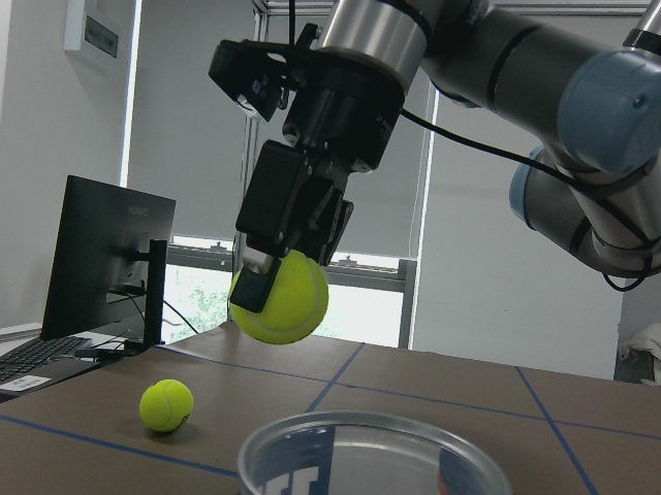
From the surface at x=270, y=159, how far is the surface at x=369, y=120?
8.0 centimetres.
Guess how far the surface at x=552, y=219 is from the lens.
54.2 centimetres.
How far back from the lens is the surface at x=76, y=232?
92.2 centimetres.
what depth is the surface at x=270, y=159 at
27.7 centimetres.
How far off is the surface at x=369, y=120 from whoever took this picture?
31.7 centimetres.
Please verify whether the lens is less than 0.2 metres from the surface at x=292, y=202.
No.
